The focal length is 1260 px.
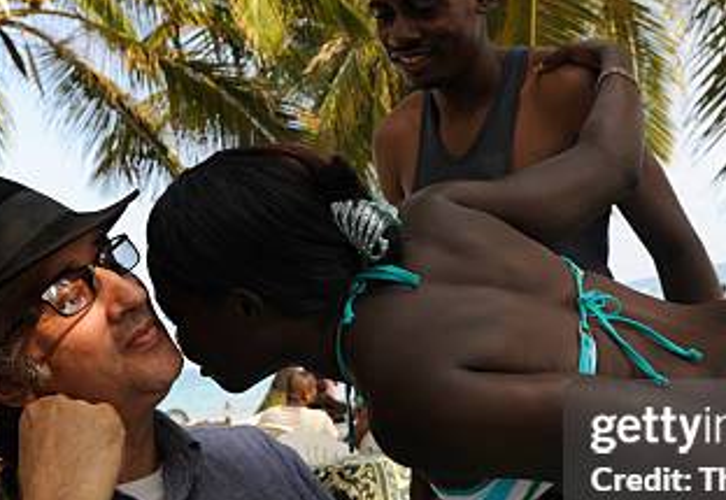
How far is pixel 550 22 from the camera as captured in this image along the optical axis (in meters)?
10.2

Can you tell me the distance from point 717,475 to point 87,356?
859mm

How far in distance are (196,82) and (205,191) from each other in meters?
11.5

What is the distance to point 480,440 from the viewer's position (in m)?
1.43

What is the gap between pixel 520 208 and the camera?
1.81 meters

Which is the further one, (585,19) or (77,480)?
(585,19)

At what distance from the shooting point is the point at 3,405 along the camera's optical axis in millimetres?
1747

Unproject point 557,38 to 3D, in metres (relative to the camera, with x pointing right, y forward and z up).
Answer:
(1.58, 10.20, 1.72)

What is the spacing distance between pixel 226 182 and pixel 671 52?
14.7 metres

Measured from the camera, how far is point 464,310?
59.1 inches

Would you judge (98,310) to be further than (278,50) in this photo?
No

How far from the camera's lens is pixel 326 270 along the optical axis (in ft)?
5.21

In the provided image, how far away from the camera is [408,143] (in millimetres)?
2391

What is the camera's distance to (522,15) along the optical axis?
10290mm

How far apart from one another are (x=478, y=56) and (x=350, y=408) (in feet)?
2.20

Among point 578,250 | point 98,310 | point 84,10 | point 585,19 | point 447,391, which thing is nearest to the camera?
point 447,391

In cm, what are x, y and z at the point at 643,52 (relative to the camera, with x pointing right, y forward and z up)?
(340, 1512, 240)

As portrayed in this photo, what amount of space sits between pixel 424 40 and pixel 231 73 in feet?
36.9

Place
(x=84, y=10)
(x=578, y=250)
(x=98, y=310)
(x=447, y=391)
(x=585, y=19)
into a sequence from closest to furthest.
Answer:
(x=447, y=391)
(x=98, y=310)
(x=578, y=250)
(x=585, y=19)
(x=84, y=10)

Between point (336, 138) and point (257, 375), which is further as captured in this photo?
point (336, 138)

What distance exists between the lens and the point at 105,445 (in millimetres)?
1626

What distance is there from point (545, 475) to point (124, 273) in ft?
2.19

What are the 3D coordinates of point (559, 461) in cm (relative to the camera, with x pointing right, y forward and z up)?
(24, 151, -26)
